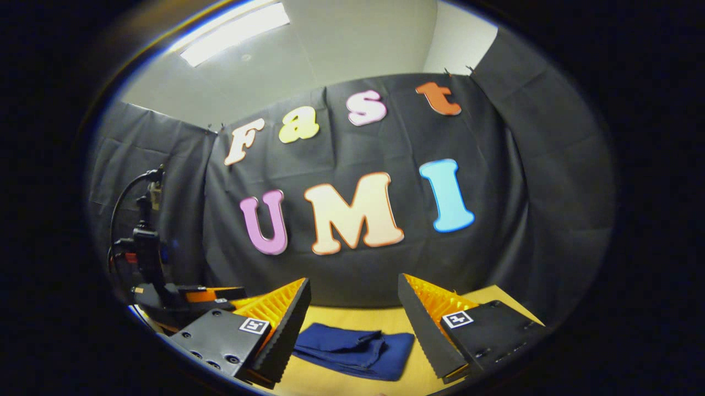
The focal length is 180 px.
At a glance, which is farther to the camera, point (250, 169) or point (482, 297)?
point (250, 169)

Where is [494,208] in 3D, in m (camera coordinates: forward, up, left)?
(0.508, -0.026, -0.531)

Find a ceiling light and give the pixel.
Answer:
(234, 33)

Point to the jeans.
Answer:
(356, 350)

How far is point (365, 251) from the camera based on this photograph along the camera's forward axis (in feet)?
2.100

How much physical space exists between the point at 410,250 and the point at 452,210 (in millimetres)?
223

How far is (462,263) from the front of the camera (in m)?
0.528

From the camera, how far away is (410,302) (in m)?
0.106

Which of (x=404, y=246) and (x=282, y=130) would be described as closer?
(x=404, y=246)

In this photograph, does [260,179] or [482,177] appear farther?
[260,179]

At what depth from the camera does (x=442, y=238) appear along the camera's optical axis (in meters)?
0.563

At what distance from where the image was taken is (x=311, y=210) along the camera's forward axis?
0.712m

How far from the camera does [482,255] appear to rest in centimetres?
50.8

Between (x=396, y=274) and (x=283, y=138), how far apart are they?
2.954 ft

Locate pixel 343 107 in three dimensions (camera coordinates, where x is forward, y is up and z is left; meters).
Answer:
(0.794, 0.559, 0.051)

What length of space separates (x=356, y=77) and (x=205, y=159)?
1.261 meters

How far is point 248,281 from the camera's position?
2.446 ft

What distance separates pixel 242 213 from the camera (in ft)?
2.648

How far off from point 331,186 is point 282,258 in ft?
1.409
